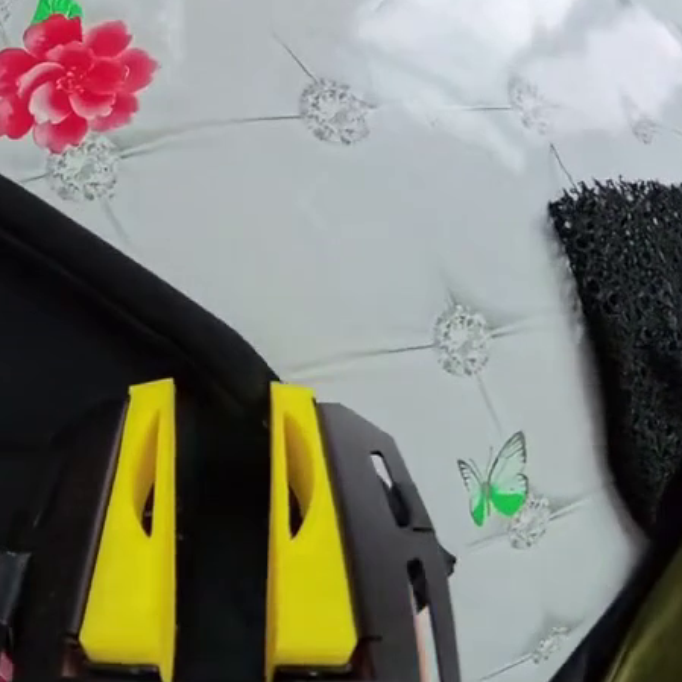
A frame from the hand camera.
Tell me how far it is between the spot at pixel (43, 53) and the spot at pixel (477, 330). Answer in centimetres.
About 26.0 centimetres.
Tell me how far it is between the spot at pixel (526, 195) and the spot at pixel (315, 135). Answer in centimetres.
About 12.4 centimetres.
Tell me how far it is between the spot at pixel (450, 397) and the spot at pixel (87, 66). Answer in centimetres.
About 24.2 centimetres.
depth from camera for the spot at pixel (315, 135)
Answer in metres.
About 0.197 metres.
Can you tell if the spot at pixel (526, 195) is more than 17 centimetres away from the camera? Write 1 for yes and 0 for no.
1
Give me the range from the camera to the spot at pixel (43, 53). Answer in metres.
About 0.155 metres.
